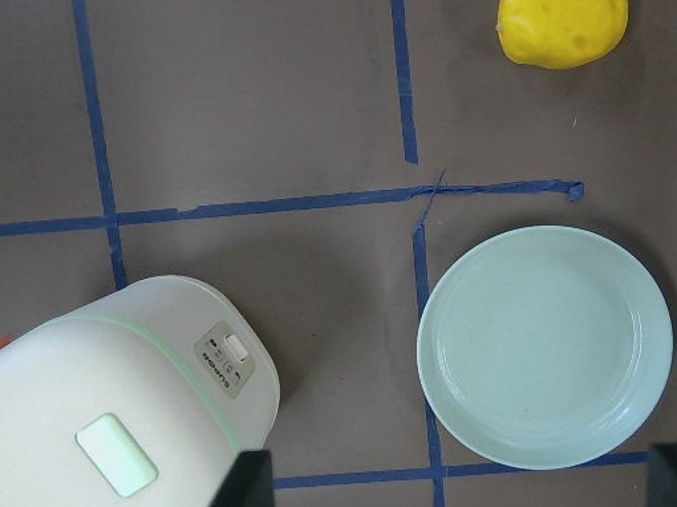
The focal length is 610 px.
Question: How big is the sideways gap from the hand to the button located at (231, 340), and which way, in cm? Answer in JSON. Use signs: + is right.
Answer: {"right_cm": -13.9}

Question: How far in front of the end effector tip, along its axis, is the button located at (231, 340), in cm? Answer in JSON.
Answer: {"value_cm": 27.0}

